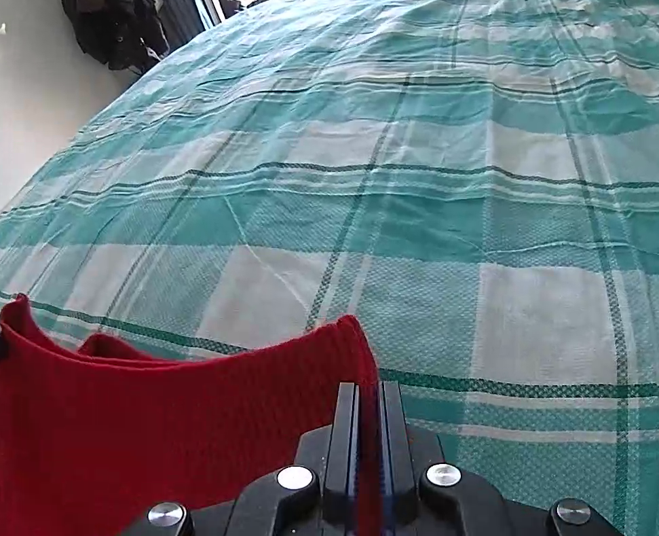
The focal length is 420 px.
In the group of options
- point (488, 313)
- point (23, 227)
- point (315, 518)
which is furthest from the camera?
point (23, 227)

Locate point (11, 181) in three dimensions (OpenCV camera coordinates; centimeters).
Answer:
(-160.5, -44.7, 162.5)

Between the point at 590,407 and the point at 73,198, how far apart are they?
0.596m

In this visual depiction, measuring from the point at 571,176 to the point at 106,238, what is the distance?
0.417m

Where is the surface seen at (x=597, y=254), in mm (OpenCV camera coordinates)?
(158, -10, 212)

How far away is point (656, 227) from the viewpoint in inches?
8.19

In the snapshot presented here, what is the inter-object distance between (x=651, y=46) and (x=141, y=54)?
2.361 meters

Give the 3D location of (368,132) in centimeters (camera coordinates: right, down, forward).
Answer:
(3.4, -12.3, 36.8)

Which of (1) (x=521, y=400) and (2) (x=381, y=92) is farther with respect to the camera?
(2) (x=381, y=92)

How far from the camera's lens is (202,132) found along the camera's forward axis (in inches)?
18.84

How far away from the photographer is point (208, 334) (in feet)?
0.828

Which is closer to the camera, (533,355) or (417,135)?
(533,355)

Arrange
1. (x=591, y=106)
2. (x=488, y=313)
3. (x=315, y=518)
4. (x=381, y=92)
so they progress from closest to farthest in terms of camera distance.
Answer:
1. (x=315, y=518)
2. (x=488, y=313)
3. (x=591, y=106)
4. (x=381, y=92)

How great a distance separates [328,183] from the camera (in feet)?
1.066

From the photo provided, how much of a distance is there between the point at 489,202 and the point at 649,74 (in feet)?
1.016

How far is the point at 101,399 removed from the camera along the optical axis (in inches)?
6.76

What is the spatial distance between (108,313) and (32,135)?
2.102 meters

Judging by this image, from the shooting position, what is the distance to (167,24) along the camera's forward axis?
6.712 ft

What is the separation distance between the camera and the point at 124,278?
1.047 feet

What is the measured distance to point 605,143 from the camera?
0.918 feet

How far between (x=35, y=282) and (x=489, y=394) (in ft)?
1.462

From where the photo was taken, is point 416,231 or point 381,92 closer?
point 416,231

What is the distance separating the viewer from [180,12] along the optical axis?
2.055m
